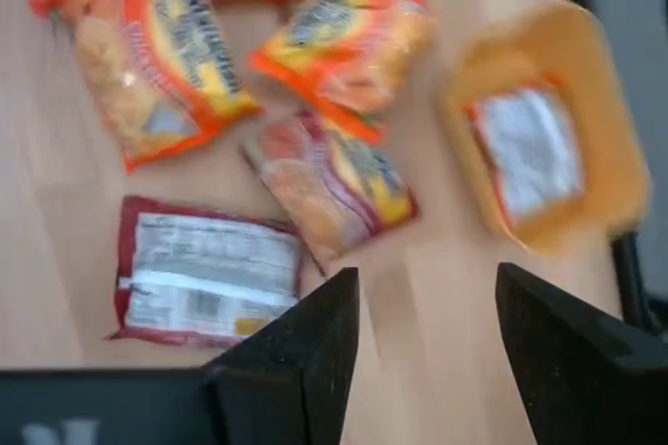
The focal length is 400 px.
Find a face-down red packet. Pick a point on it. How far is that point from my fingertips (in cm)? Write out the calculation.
Where the fingertips would meet: pixel (428, 291), depth ≈ 10.9 cm
Face-down red packet: pixel (210, 272), depth ≈ 31.5 cm
Ahead = object depth − fingertip depth = 31.5 − 10.9 = 20.6 cm
Right of the fingertips ≈ -15.2 cm
Down from the fingertips ≈ 2.0 cm
Total distance = √(ahead² + right² + down²) = √(20.6² + (-15.2)² + 2.0²) = 25.7 cm
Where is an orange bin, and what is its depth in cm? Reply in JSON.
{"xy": [600, 85], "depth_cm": 36.6}
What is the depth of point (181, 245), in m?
0.316
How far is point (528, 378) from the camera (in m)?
0.087
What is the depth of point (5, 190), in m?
0.305
